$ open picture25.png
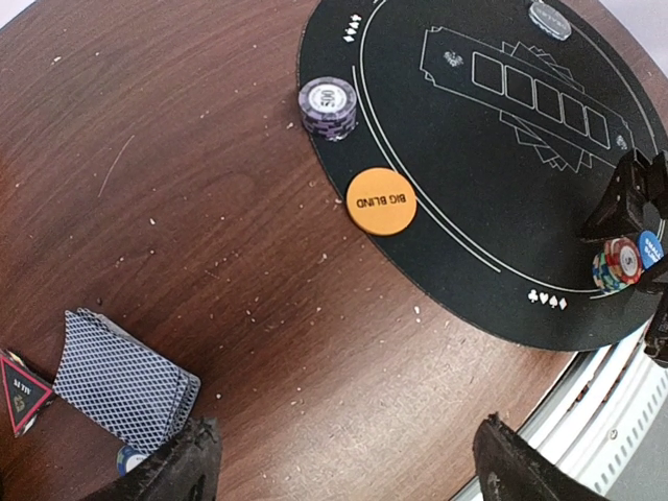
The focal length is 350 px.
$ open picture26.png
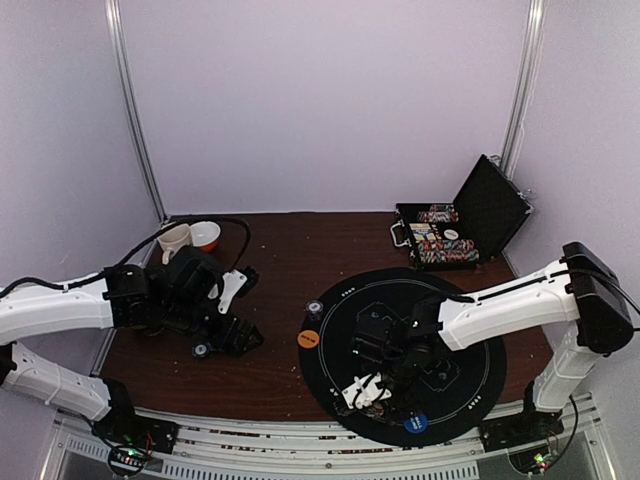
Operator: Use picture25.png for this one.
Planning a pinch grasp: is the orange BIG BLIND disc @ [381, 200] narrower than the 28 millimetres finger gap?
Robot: no
